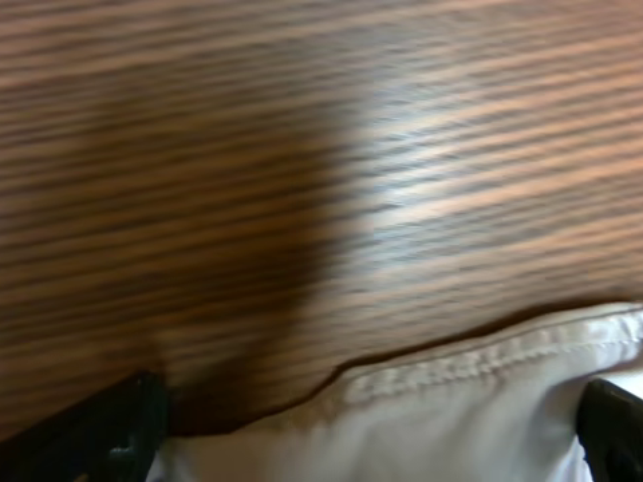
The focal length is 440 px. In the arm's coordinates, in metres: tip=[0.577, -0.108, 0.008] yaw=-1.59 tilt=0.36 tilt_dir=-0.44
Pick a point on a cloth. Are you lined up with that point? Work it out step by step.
Cloth: pixel (456, 414)
Spot straight below the gripper: (366, 379)
Gap right in the image ~ 0.022 m
Gap up in the image ~ -0.009 m
Image right, in the arm's axes = (cos(yaw), sin(yaw)) = (cos(-1.59), sin(-1.59)) = (-0.019, -1.000)
Image up, in the arm's axes = (-sin(yaw), cos(yaw)) = (1.000, -0.019)
Move = gap right * image right + gap up * image up = 0.022 * (-0.019, -1.000) + (-0.009) * (1.000, -0.019) = (-0.009, -0.022) m
New position = tip + move = (0.577, -0.108) + (-0.009, -0.022) = (0.568, -0.130) m
Length of the move = sqrt((-0.009)**2 + (-0.022)**2) = 0.024 m
Lined up (within 0.02 m)? 0.024 >= 0.02, so no
